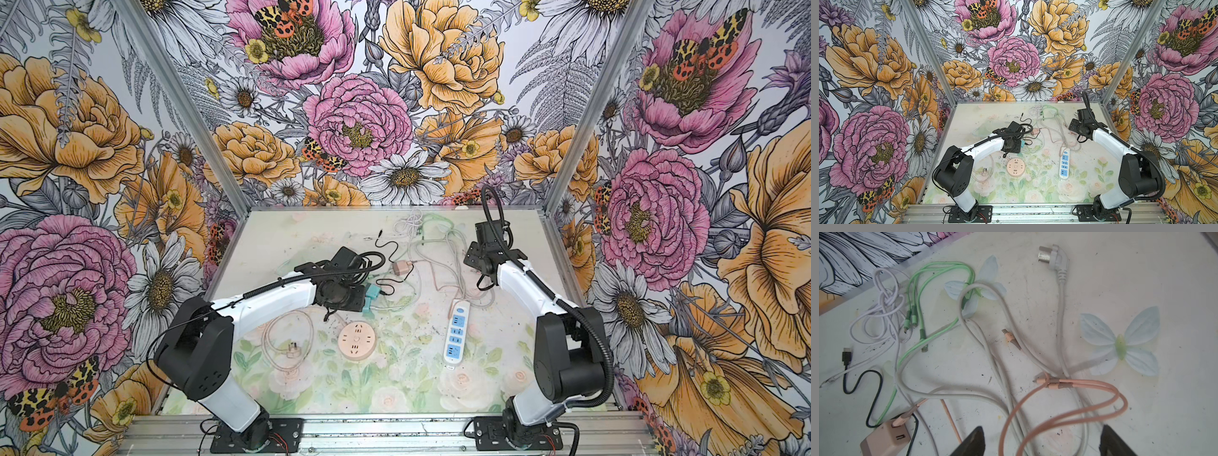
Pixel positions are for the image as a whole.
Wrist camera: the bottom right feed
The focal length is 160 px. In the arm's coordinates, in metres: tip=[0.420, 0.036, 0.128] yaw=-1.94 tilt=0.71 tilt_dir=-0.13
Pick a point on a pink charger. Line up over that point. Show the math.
Pink charger: pixel (884, 444)
Going straight down, the gripper lands at: (1058, 404)
Error right in the image ≈ -0.237 m
Error up in the image ≈ -0.050 m
Image right, in the arm's axes = (cos(yaw), sin(yaw)) = (cos(-1.94), sin(-1.94)) = (-0.361, -0.933)
Image up, in the arm's axes = (-sin(yaw), cos(yaw)) = (0.933, -0.361)
Move = error right × image right + error up × image up = -0.237 × (-0.361, -0.933) + (-0.050) × (0.933, -0.361) = (0.039, 0.239) m
New position = tip + move = (0.420, 0.036) + (0.039, 0.239) = (0.459, 0.275) m
Length of the move = √(0.039² + 0.239²) = 0.242 m
Lined up before moving (within 0.02 m)? 0.242 ≥ 0.02, so no
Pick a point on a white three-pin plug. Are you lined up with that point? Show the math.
White three-pin plug: pixel (1053, 257)
Going straight down, the gripper lands at: (1058, 404)
Error right in the image ≈ 0.000 m
Error up in the image ≈ 0.190 m
Image right, in the arm's axes = (cos(yaw), sin(yaw)) = (cos(-1.94), sin(-1.94)) = (-0.361, -0.933)
Image up, in the arm's axes = (-sin(yaw), cos(yaw)) = (0.933, -0.361)
Move = error right × image right + error up × image up = 0.000 × (-0.361, -0.933) + 0.190 × (0.933, -0.361) = (0.177, -0.069) m
New position = tip + move = (0.420, 0.036) + (0.177, -0.069) = (0.597, -0.033) m
Length of the move = √(0.177² + (-0.069)²) = 0.190 m
Lined up (within 0.02 m)? 0.190 ≥ 0.02, so no
